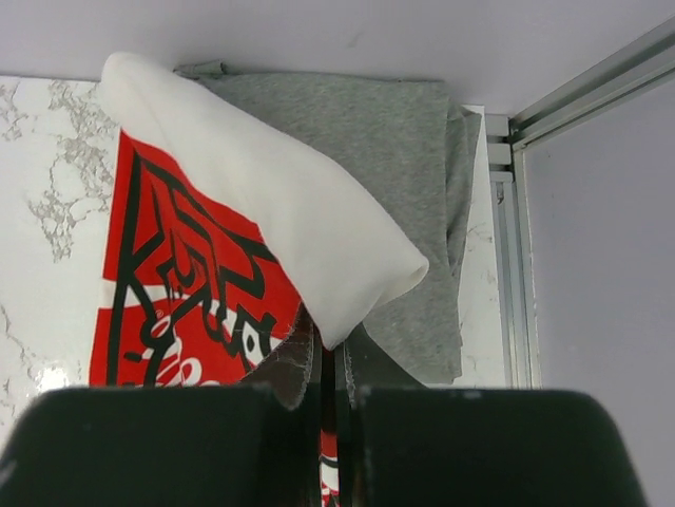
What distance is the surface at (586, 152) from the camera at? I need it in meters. 0.371
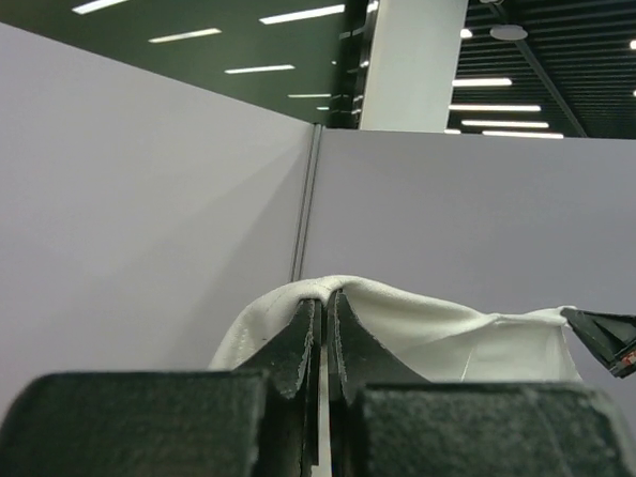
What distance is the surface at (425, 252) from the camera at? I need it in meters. 1.038
